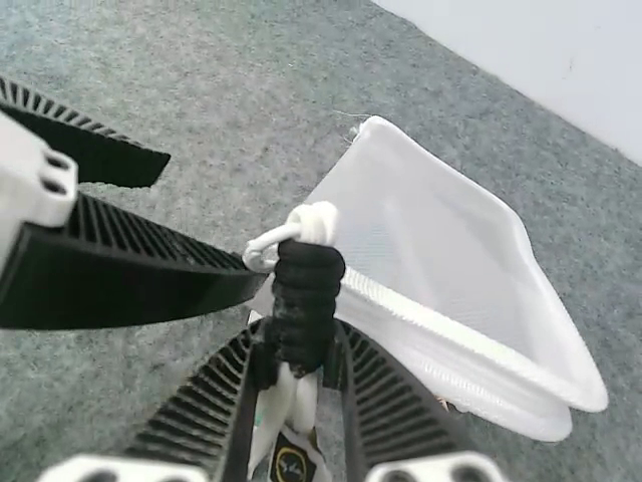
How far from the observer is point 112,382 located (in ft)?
0.743

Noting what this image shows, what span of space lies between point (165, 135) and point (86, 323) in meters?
0.256

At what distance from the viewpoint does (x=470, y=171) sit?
0.349 meters

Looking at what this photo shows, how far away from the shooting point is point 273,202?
0.303m

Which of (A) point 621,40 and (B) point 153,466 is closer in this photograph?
(B) point 153,466

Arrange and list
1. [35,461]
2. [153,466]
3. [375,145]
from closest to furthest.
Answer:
[153,466] < [35,461] < [375,145]

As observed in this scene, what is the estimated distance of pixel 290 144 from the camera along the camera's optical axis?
0.336 metres

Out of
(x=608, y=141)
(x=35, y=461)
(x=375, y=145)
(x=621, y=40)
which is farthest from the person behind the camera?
(x=608, y=141)

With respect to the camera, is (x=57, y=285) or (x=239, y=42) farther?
(x=239, y=42)

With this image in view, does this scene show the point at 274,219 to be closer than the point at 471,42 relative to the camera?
Yes

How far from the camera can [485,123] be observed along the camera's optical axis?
0.385 m

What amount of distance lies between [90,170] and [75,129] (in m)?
0.017

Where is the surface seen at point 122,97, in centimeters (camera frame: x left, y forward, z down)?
(15.4, 33.7, -10.6)

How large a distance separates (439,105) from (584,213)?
144 mm

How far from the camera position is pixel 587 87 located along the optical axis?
0.384 m

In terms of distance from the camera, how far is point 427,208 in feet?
0.916

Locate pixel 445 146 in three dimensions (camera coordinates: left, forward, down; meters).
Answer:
(-0.092, 0.361, -0.076)

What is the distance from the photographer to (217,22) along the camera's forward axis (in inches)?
16.05

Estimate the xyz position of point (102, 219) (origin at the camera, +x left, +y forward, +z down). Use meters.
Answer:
(0.050, 0.099, -0.005)

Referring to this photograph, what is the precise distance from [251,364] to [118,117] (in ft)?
0.920

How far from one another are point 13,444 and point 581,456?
28.1 cm

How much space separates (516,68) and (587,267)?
20.2 cm

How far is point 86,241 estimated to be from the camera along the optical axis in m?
0.090
